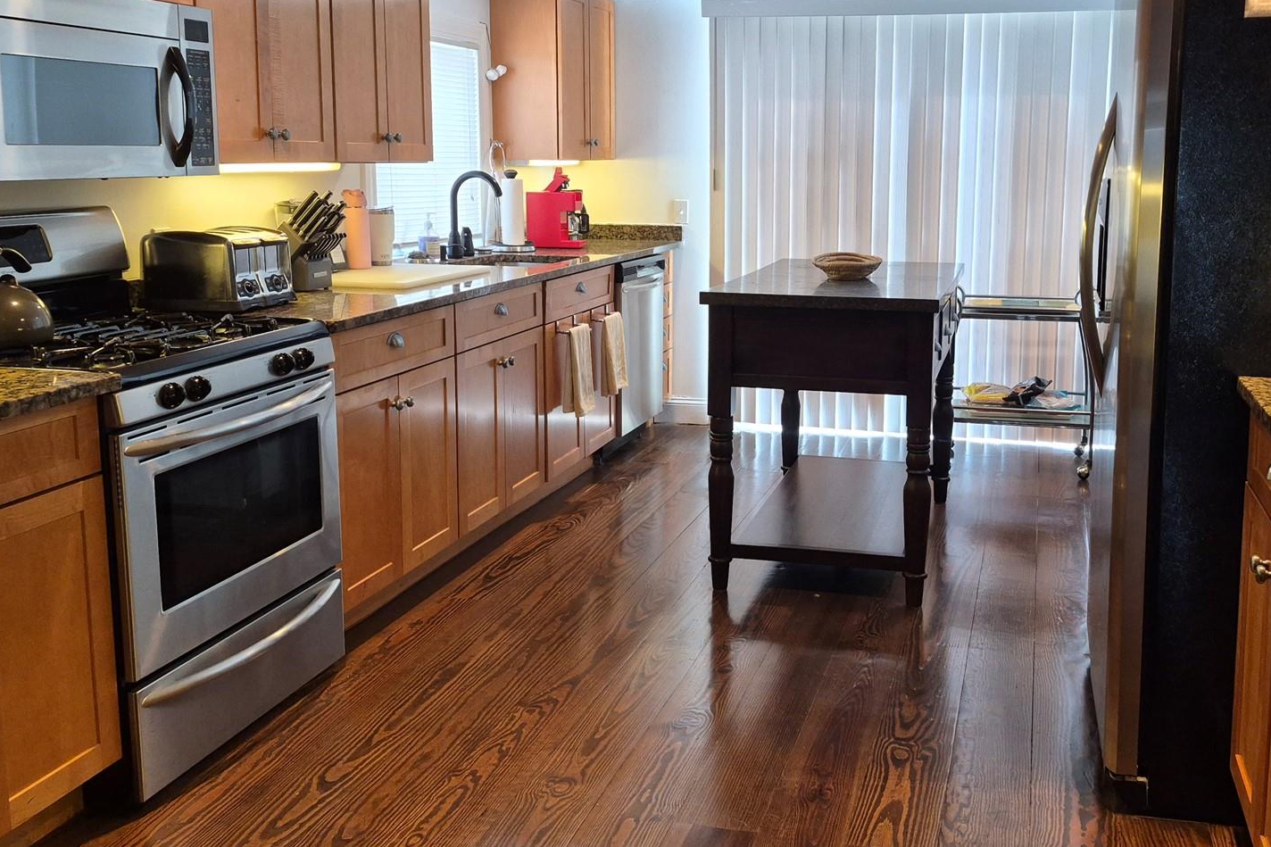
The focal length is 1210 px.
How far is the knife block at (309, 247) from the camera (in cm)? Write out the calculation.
Opposite edges: (313, 191), (310, 291)
Real size ≈ 32.5 cm
Size in the image = √((313 - 310)² + (291 - 191)²) = 100 px
Depth = focal length · real size / size in the image = 1210 · 32.5 / 100 = 393.2 cm
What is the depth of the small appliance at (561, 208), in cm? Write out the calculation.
Opposite edges: (556, 167), (556, 248)
Real size ≈ 38.9 cm
Size in the image = 248 - 167 = 81 px
Depth = focal length · real size / size in the image = 1210 · 38.9 / 81 = 581.1 cm
